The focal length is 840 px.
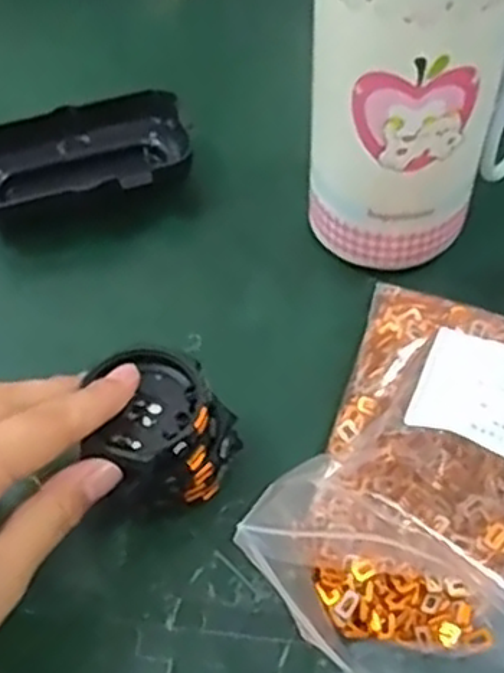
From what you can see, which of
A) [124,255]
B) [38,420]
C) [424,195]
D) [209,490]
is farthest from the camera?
[124,255]

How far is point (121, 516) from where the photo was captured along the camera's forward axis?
1.105 ft

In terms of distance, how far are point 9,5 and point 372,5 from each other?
305 millimetres

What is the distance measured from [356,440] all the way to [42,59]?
0.300m

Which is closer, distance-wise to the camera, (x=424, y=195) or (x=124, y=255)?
(x=424, y=195)

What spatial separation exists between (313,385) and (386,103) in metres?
0.116

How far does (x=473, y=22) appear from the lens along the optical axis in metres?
0.307

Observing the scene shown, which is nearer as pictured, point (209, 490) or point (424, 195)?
point (209, 490)

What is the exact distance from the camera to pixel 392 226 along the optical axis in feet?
1.255

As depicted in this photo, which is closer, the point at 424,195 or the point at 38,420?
the point at 38,420

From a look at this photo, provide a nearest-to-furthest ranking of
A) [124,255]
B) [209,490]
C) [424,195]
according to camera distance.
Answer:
[209,490]
[424,195]
[124,255]

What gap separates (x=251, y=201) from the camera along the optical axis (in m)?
0.447

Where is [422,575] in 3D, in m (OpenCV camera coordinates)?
(0.066, 0.092, 0.313)

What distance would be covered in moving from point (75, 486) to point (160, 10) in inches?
12.90

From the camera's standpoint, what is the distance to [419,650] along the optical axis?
0.982 feet

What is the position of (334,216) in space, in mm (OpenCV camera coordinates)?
(37, -51, 394)

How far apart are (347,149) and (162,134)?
12.3 centimetres

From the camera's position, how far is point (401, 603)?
1.006ft

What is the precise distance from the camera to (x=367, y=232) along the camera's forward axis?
15.27 inches

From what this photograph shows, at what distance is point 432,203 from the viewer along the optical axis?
373 millimetres

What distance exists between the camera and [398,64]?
0.318 m

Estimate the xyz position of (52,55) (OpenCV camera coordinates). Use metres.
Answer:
(-0.112, -0.153, 0.509)

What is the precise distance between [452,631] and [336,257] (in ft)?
0.617
